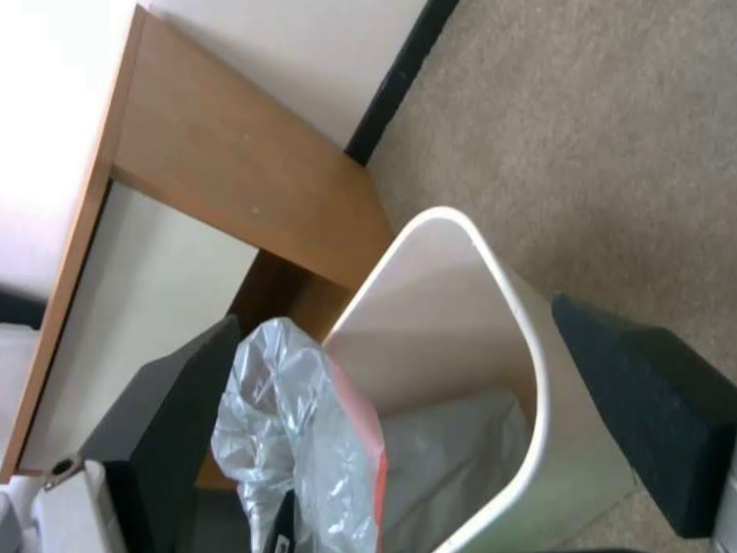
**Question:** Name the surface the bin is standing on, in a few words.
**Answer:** on the carpet

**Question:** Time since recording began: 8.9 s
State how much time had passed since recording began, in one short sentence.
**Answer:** 8.9 s had passed since recording began.

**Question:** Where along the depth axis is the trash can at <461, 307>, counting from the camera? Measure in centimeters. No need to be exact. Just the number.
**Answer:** 32

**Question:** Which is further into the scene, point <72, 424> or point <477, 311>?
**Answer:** point <72, 424>

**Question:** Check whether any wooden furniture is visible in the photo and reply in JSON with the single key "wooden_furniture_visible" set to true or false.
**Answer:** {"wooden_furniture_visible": true}

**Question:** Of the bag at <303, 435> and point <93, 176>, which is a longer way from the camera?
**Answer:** point <93, 176>

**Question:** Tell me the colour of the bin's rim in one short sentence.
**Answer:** The bin's rim is white.

